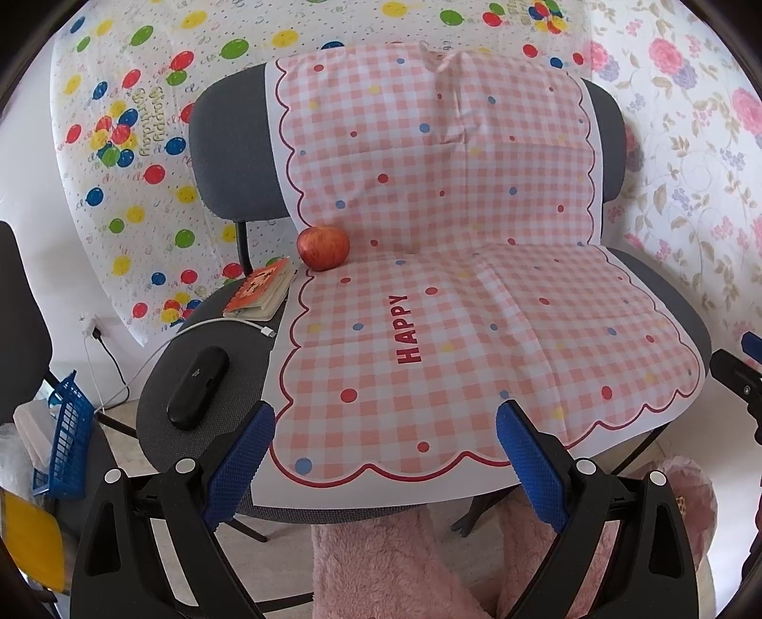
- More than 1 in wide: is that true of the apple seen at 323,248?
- Yes
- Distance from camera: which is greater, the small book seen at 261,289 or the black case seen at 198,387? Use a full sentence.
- Ranking the small book seen at 261,289 and the black case seen at 198,387 by depth, the farther comes out as the small book.
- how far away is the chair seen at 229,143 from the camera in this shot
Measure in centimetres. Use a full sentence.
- The distance from the camera to the chair seen at 229,143 is 34.4 cm.
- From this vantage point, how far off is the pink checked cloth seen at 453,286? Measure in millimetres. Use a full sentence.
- The pink checked cloth seen at 453,286 is at a depth of 362 mm.
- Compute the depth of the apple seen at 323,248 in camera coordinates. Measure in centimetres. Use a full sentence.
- The camera is separated from the apple seen at 323,248 by 41.2 cm.
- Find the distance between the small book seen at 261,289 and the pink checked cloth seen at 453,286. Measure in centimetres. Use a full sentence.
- The small book seen at 261,289 and the pink checked cloth seen at 453,286 are 24.9 cm apart.
